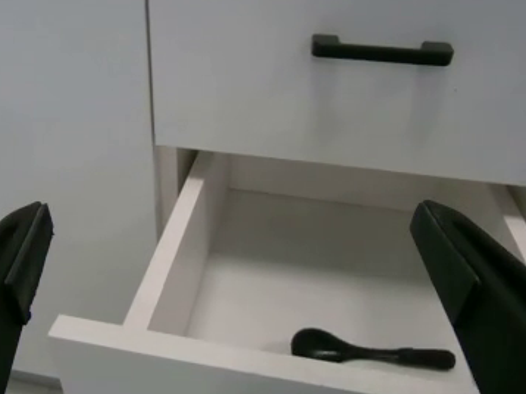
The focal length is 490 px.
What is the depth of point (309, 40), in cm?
38.2
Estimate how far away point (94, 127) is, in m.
0.464
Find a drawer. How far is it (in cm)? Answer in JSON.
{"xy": [500, 118], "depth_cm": 39.1}
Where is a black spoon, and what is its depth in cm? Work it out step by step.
Position in the image: (316, 346)
Edge pixels: (291, 339), (452, 366)
Span in the image = √((452 − 291)² + (366 − 339)²) = 163 px
Real span ≈ 16.0 cm
Depth = focal length × real span / span in the image = 490 × 16.0 / 163 = 48.1 cm
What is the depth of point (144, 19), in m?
0.396
